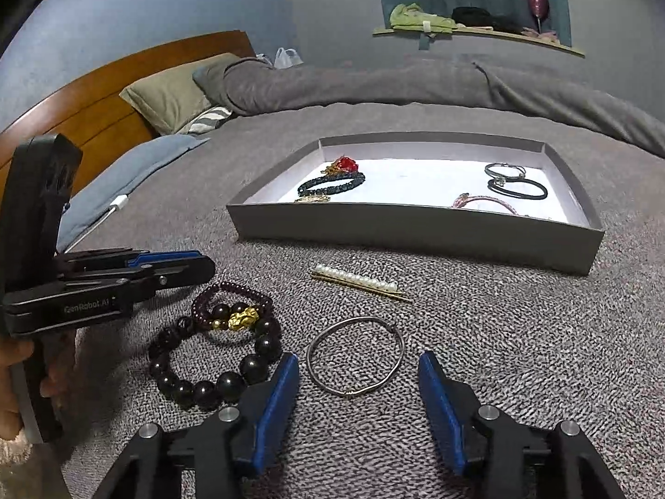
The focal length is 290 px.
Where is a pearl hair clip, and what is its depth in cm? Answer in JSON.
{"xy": [324, 273], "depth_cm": 18.1}
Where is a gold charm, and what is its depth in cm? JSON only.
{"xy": [239, 321], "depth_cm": 14.4}
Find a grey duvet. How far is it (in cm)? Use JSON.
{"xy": [388, 488], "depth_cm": 8.4}
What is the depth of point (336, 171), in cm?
30.7
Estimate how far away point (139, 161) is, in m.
0.579
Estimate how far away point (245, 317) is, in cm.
14.6
